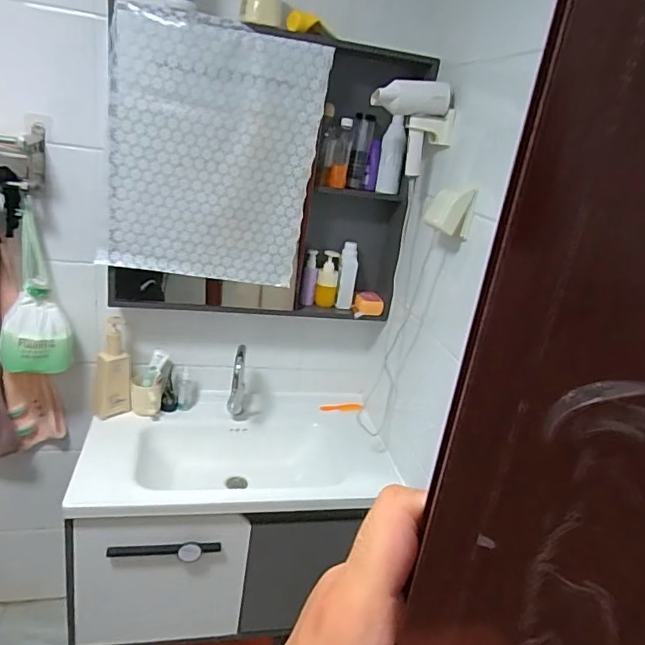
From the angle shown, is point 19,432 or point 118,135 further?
point 19,432

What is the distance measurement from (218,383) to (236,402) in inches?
5.15

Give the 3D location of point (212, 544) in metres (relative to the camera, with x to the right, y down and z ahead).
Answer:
(-0.256, 0.512, 1.188)

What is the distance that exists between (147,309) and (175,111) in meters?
0.48

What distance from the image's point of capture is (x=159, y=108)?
3.667ft

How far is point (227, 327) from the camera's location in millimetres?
1408

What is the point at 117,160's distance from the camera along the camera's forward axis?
1151 millimetres

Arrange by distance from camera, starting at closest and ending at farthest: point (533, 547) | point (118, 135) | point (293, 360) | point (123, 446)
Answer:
1. point (533, 547)
2. point (118, 135)
3. point (123, 446)
4. point (293, 360)

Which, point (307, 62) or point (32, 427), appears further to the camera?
point (32, 427)

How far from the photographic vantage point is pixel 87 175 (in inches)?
49.11

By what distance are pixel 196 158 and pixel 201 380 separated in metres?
0.66

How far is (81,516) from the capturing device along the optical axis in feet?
3.56

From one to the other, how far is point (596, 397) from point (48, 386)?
59.90 inches

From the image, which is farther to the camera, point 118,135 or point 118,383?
point 118,383

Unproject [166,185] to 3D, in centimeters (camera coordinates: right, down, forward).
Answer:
(-36.7, -32.1, 119.5)

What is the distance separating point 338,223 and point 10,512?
1298 millimetres

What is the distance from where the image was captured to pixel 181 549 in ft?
3.85

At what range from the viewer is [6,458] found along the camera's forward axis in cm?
147.1

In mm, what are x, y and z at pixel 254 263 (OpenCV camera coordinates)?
(-175, -151, 1311)

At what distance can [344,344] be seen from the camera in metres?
1.53

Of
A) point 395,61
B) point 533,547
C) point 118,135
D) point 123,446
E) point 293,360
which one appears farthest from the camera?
point 293,360

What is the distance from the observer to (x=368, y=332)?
1.49m

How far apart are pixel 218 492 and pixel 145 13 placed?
104.5cm
